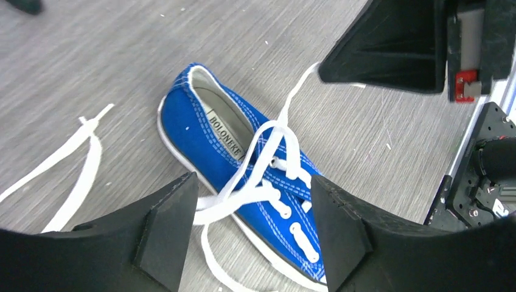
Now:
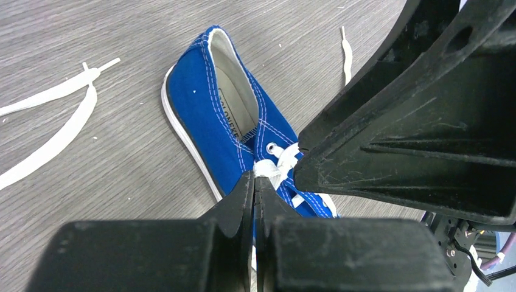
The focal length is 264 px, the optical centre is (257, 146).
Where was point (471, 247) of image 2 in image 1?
[496, 201]
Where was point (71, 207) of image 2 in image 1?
hidden
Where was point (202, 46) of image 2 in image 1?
[184, 87]
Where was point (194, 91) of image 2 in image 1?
[187, 128]
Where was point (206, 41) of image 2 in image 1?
[187, 82]
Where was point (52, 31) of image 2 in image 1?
[44, 92]
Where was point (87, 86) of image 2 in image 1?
[89, 137]
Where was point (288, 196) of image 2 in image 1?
[297, 203]
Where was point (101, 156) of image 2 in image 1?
[118, 199]
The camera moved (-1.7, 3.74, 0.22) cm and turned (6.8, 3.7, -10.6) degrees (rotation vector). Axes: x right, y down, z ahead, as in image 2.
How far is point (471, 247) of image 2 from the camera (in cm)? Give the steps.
In image 1: (496, 201)
Lens distortion: small
Without the rotation = (496, 201) rotated by (-6.8, -3.7, 10.6) degrees = (459, 272)
Disparity in y = 272 - 247 = 25 px
Pixels from centre = 272 - 146 = 126 px
Depth = (focal length · move down - pixels from centre · move ahead) / disparity = (264 · 3.74 - 126 · 0.22) / 25 = (987.36 - 27.72) / 25 = 959.64 / 25 = 38.4 cm
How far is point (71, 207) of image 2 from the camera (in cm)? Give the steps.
In image 1: hidden, so can't triangulate
Estimated depth ≈ 18.4 cm
